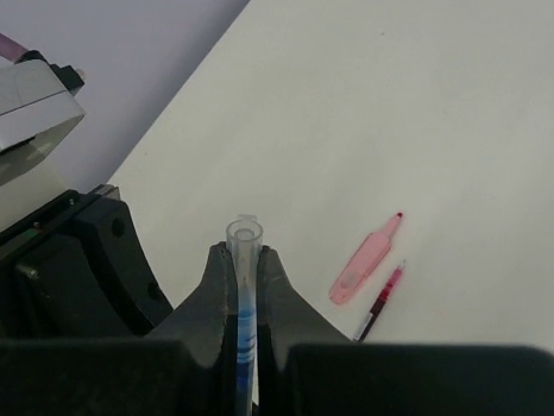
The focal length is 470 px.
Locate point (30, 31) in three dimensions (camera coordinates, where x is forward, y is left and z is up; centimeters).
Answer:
(57.6, 31.8, 22.7)

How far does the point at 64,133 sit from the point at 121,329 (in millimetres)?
78

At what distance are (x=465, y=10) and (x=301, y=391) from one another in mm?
659

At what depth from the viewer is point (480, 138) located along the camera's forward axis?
508 millimetres

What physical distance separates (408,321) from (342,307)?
66mm

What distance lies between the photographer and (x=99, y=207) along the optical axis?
7.15 inches

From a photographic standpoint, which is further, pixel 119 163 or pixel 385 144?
pixel 119 163

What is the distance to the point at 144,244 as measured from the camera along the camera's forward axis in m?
0.629

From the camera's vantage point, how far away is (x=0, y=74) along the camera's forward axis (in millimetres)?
133

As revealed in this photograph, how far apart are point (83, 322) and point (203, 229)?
436 mm

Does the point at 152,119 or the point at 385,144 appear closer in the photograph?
the point at 385,144

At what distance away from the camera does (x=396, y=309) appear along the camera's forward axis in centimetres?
46.4

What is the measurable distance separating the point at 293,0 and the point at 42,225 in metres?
0.663

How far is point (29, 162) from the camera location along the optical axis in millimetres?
156

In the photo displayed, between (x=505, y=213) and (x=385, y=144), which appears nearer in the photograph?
(x=505, y=213)

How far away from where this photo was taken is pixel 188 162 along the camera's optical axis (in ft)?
2.178

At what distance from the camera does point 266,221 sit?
56.8 cm

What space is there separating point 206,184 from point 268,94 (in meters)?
0.157

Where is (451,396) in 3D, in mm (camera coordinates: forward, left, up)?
(32, -12, -13)

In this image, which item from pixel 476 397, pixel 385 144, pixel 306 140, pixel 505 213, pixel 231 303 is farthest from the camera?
pixel 306 140

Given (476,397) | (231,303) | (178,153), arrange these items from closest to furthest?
(476,397) → (231,303) → (178,153)

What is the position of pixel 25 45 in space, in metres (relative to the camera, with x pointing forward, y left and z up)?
(0.578, 0.325, 0.210)

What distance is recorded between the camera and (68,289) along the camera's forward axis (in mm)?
160
